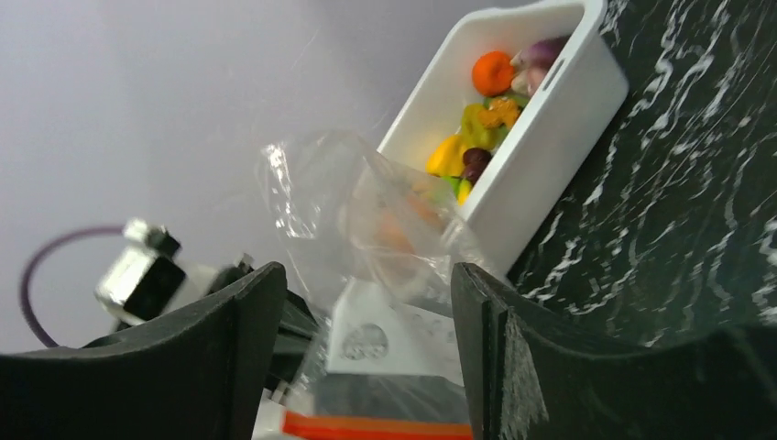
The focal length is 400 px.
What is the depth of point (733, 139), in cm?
39.4
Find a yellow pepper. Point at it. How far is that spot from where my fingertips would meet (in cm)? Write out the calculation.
Where the fingertips would meet: pixel (366, 270), depth ≈ 14.9 cm
Yellow pepper: pixel (446, 162), depth ≈ 67.1 cm
Ahead = object depth - fingertip depth = 67.1 - 14.9 = 52.2 cm
Right of the fingertips ≈ 10.5 cm
Down from the fingertips ≈ -12.1 cm
Straight-line distance = sqrt(ahead^2 + right^2 + down^2) = sqrt(52.2^2 + 10.5^2 + (-12.1)^2) = 54.6 cm
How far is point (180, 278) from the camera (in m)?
0.28
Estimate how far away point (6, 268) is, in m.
0.59
